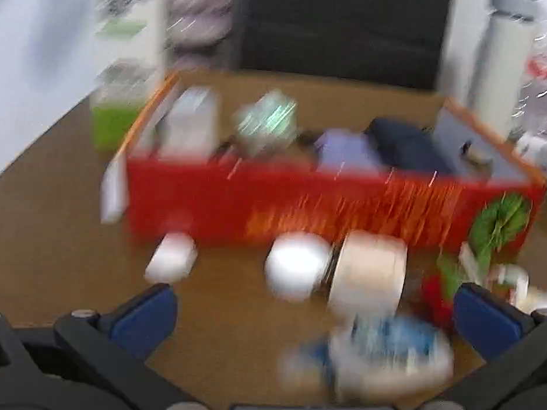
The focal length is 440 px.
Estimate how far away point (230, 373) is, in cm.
21.4
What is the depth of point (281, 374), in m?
0.218
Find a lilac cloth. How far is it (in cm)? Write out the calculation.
Location: (340, 149)
Edges: (316, 147), (375, 152)
Span in pixels = sqrt((375 - 316)**2 + (152 - 147)**2) = 59 px
Actual span ~ 6.6 cm
Depth = focal length * actual span / span in pixels = 440 * 6.6 / 59 = 49.2 cm
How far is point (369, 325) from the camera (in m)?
0.241
